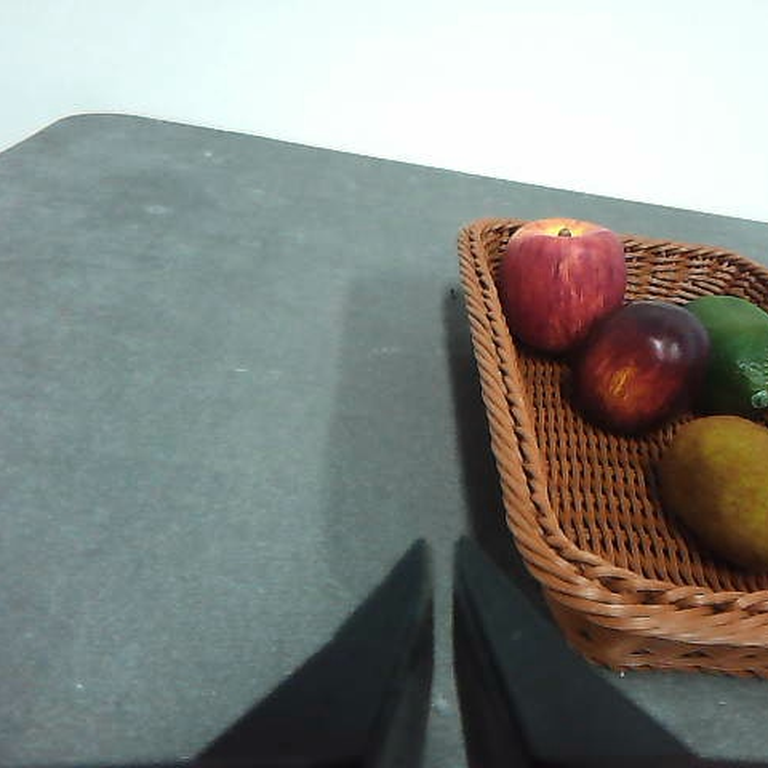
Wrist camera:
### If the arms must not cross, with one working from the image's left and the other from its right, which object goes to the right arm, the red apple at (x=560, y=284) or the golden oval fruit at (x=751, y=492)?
the golden oval fruit

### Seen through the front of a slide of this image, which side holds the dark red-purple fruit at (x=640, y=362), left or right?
right

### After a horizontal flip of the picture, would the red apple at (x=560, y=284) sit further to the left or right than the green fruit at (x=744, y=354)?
right

